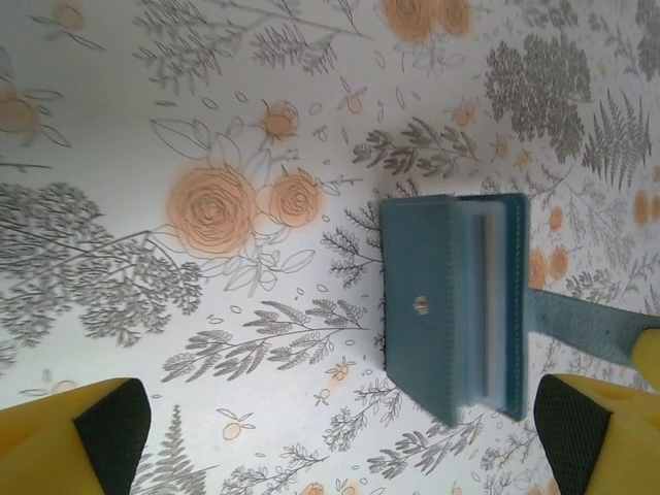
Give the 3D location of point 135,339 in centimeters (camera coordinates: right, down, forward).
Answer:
(-8.2, 3.8, 16.5)

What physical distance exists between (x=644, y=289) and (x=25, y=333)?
551 millimetres

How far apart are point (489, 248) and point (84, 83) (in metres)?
0.178

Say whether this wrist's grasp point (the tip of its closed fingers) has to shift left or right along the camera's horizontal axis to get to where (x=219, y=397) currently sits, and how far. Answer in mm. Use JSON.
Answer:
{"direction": "left", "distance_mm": 55}

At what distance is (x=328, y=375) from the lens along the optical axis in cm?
21.8

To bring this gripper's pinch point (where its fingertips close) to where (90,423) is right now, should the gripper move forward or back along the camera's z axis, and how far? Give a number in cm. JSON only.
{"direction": "back", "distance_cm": 2.0}

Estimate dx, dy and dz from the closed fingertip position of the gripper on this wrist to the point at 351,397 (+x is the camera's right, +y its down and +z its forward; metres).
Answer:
(0.008, 0.050, 0.133)

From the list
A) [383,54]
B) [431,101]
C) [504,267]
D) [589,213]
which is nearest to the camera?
[504,267]

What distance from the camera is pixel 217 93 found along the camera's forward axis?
0.588 ft

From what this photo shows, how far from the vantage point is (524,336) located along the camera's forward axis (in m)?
0.174

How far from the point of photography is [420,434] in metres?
0.259

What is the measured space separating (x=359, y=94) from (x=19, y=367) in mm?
198

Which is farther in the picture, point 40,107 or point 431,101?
point 431,101

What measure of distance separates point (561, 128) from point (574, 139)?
0.078 feet

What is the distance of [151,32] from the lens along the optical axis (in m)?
0.163

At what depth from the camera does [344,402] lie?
225 mm

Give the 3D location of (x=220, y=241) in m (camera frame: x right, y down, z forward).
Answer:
(-0.052, -0.003, 0.183)

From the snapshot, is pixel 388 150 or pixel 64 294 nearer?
pixel 64 294

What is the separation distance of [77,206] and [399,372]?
17.3 cm

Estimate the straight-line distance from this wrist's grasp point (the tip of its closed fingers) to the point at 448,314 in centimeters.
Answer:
9.7

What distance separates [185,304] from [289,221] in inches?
2.49

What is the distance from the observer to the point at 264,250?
0.195 metres

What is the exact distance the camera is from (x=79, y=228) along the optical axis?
6.02 inches

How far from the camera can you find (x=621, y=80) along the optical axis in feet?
1.303

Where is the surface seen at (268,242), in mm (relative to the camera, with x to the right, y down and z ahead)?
(-32, -3, 196)

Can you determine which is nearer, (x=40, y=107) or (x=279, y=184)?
(x=40, y=107)

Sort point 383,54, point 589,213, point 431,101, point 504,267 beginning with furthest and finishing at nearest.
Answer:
point 589,213 > point 431,101 > point 383,54 > point 504,267
